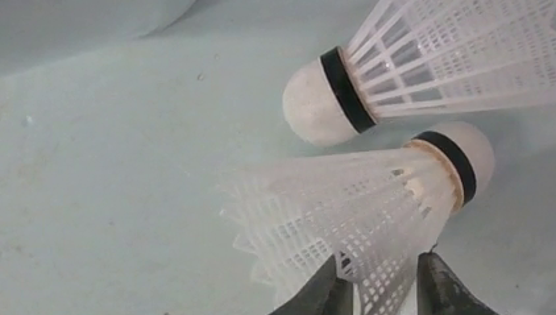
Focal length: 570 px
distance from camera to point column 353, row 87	16 centimetres
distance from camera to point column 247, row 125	19 centimetres
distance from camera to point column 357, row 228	14 centimetres
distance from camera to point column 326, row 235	15 centimetres
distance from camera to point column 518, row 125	18 centimetres
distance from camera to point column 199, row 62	19 centimetres
